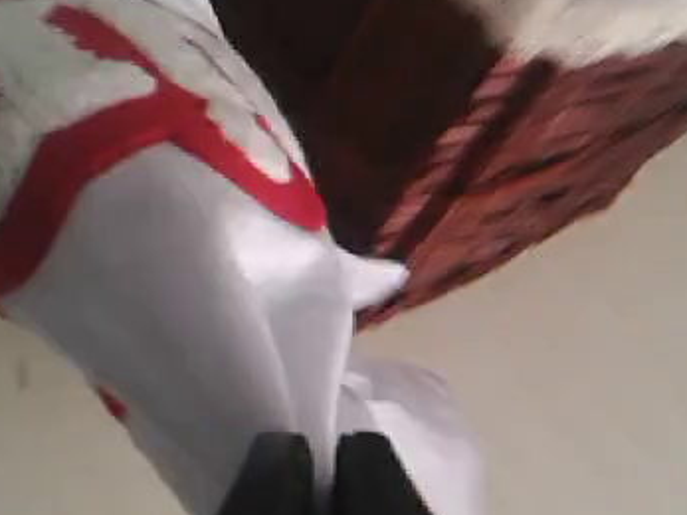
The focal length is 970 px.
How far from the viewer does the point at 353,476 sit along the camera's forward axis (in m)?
0.103

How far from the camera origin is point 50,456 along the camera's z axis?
49.2 cm

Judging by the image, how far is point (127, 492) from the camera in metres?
0.495

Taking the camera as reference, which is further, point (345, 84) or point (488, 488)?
point (488, 488)

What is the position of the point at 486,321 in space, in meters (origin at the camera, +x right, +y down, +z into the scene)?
(0.087, 0.039, 0.599)

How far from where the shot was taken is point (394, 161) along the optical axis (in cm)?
37.1

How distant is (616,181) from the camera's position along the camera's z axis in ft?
1.825

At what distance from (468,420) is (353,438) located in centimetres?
46.2

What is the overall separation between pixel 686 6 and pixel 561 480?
0.344m

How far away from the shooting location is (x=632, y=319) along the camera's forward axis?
0.629 m

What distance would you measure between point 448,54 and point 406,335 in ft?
0.944

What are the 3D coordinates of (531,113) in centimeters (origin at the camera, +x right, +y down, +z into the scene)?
(6.3, -4.8, 32.8)

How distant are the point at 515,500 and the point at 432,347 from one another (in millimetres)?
97

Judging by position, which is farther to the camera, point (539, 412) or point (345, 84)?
point (539, 412)

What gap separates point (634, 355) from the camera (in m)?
0.617

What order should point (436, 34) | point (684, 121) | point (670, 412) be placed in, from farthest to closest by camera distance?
1. point (670, 412)
2. point (684, 121)
3. point (436, 34)

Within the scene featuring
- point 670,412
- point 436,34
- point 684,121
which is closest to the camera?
point 436,34

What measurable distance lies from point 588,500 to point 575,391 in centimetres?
6.5

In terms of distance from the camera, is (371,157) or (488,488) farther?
(488,488)

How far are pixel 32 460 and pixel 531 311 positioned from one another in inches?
12.06

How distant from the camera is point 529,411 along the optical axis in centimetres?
58.0

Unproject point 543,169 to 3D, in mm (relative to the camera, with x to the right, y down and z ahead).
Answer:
(84, -37, 410)

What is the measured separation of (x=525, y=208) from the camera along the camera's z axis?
473mm
